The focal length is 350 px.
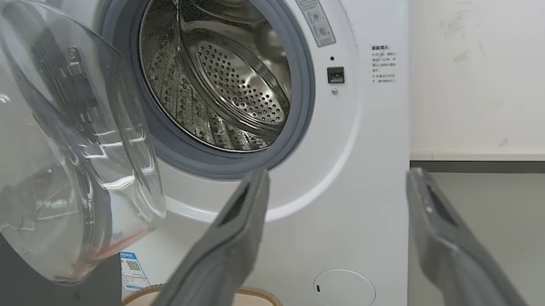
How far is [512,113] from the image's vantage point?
91.7cm

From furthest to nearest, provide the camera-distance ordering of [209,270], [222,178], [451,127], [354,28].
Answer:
[451,127], [222,178], [354,28], [209,270]

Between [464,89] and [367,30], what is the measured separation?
0.688 meters

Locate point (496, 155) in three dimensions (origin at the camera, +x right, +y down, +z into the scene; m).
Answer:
(0.685, 0.006, 0.979)

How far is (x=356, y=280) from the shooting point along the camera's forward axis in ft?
1.975

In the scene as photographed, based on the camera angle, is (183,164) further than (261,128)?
No

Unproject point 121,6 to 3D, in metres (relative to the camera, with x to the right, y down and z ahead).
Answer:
(-0.212, -0.208, 0.537)

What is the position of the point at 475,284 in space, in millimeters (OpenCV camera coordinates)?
(41, 27, 64)

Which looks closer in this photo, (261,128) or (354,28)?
(354,28)

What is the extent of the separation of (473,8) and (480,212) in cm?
54.4

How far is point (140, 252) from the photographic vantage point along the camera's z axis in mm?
737

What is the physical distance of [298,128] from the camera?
0.520 metres

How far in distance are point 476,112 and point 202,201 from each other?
0.809 m

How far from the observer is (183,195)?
654 millimetres

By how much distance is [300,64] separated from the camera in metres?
0.475

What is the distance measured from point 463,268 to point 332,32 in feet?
1.357

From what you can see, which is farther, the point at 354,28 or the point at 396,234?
the point at 396,234

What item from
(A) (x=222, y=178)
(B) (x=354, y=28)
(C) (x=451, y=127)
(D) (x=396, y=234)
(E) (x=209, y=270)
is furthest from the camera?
(C) (x=451, y=127)

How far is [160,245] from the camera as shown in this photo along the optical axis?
713mm

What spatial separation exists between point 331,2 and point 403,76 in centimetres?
12.6

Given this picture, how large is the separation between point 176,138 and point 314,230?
0.976 ft

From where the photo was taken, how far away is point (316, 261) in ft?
1.996

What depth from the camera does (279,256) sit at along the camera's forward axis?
0.628 m
